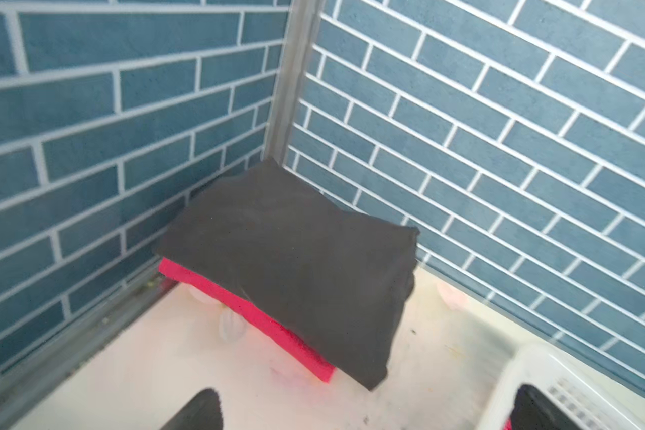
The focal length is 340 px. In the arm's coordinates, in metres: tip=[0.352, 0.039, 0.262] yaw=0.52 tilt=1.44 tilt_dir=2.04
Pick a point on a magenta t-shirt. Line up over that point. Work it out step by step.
Magenta t-shirt: pixel (259, 323)
Spot straight below the gripper: below the image
Error right in the image: about -0.020 m
Error up in the image: about 0.180 m
Image right, in the arm's axes = (cos(yaw), sin(yaw)) = (cos(0.52), sin(0.52)) = (0.868, 0.497)
Image up, in the arm's axes = (-sin(yaw), cos(yaw)) = (-0.497, 0.868)
Move = error right * image right + error up * image up = -0.020 * (0.868, 0.497) + 0.180 * (-0.497, 0.868) = (-0.107, 0.146) m
New position = tip + move = (0.352, 0.039) + (-0.107, 0.146) = (0.245, 0.185) m
Length of the move = sqrt((-0.107)^2 + 0.146^2) = 0.181 m
Lined up before moving (within 0.02 m)? 0.181 >= 0.02, so no
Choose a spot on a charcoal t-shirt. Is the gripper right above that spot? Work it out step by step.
Charcoal t-shirt: pixel (291, 258)
Spot straight below the gripper: below the image
Error right in the image: about -0.006 m
Error up in the image: about 0.241 m
Image right, in the arm's axes = (cos(yaw), sin(yaw)) = (cos(0.52), sin(0.52)) = (0.868, 0.497)
Image up, in the arm's axes = (-sin(yaw), cos(yaw)) = (-0.497, 0.868)
Move = error right * image right + error up * image up = -0.006 * (0.868, 0.497) + 0.241 * (-0.497, 0.868) = (-0.125, 0.206) m
New position = tip + move = (0.352, 0.039) + (-0.125, 0.206) = (0.227, 0.245) m
Length of the move = sqrt((-0.125)^2 + 0.206^2) = 0.241 m
Lined up (within 0.02 m)? 0.241 >= 0.02, so no
